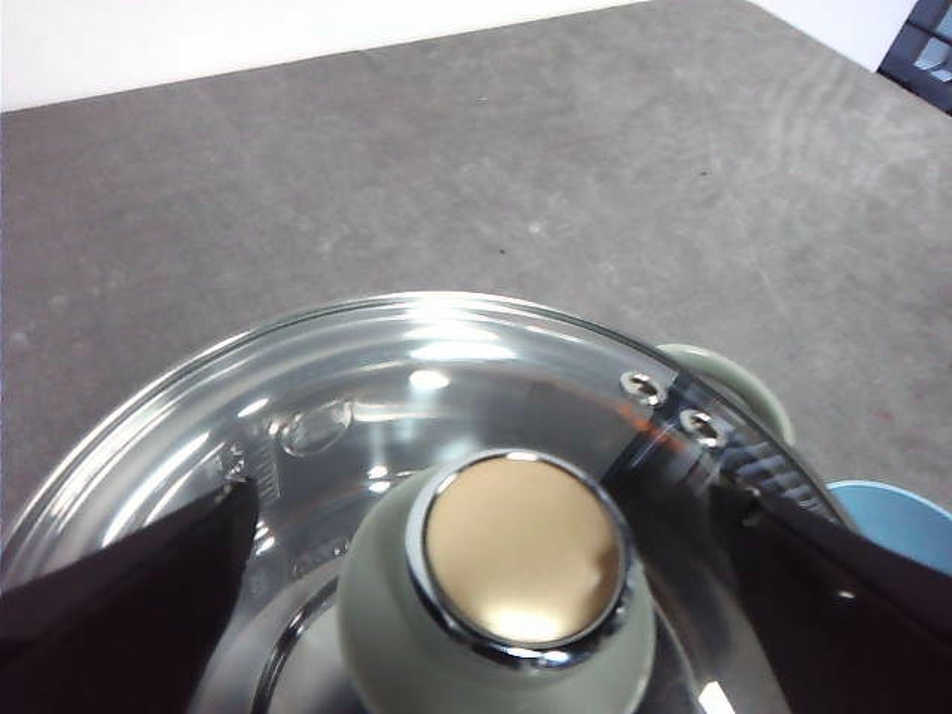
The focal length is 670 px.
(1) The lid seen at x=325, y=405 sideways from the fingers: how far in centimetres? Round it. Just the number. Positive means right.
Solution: -5
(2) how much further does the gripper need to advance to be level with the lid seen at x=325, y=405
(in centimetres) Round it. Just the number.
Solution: 9
